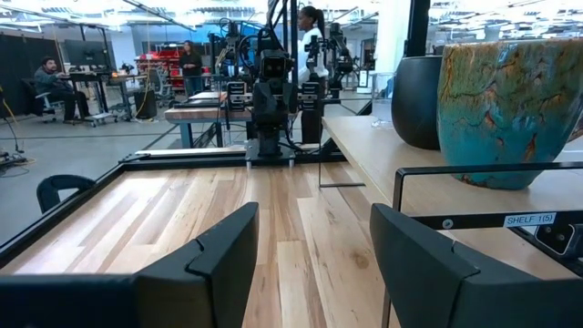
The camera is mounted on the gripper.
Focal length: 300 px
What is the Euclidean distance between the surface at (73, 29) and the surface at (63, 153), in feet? roughly 6.4 ft
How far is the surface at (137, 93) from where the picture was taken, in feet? roughly 14.6 ft
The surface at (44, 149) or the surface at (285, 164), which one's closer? the surface at (285, 164)
